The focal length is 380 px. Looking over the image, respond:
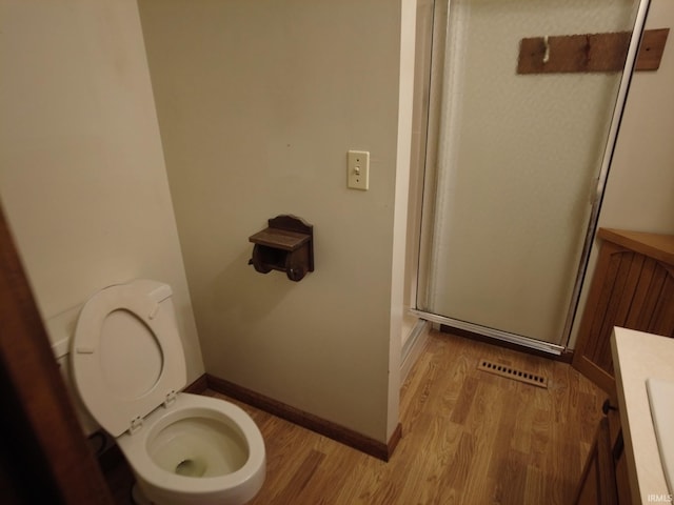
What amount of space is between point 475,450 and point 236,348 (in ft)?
3.81

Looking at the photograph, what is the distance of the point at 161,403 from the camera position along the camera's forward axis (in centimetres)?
137

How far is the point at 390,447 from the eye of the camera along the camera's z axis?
5.19 feet

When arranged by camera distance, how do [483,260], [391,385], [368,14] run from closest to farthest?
[368,14] < [391,385] < [483,260]

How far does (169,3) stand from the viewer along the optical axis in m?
1.30

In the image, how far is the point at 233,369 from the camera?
187 centimetres

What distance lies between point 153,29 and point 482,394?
85.6 inches

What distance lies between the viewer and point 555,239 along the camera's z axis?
192cm

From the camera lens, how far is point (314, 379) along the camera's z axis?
5.35 ft

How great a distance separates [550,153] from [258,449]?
1.78 metres

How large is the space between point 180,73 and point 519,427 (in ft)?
6.81

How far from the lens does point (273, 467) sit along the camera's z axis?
1.57 m

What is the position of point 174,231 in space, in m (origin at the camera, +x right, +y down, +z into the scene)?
(-0.72, -0.09, 1.66)

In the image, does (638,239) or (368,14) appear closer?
(368,14)

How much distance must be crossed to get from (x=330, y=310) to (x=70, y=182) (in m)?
1.00

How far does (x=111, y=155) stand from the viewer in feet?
4.45

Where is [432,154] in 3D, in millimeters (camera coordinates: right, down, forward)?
(514, -531, 2027)

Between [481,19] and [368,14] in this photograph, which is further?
[481,19]

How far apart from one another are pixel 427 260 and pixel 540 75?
43.0 inches

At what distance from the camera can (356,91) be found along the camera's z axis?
1111 millimetres

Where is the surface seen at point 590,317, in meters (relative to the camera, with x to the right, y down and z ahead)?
(1.29, 0.33, 1.91)

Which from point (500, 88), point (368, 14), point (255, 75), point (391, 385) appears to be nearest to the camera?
point (368, 14)
